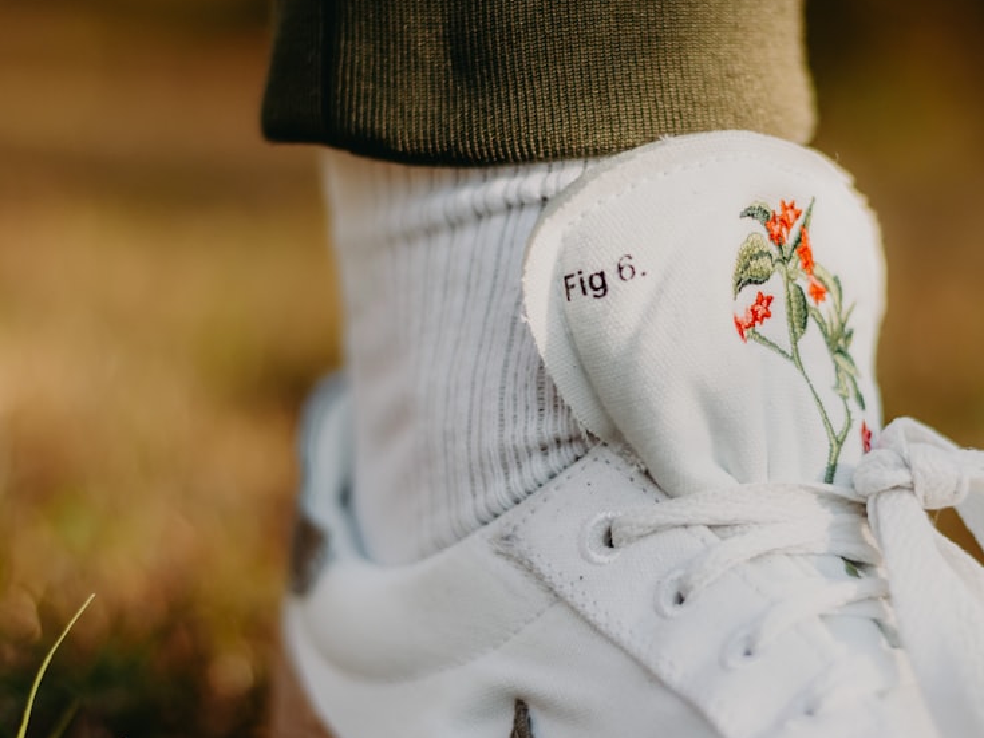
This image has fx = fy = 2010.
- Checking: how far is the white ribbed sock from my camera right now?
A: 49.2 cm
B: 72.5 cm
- A
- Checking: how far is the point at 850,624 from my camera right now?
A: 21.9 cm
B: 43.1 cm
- B
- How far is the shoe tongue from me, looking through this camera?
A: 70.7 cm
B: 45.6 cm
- B
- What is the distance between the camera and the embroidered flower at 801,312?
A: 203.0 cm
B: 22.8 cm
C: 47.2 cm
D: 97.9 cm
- C
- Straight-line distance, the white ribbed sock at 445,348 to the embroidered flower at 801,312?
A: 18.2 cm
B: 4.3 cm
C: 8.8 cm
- C
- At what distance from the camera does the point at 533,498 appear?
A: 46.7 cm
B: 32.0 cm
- A
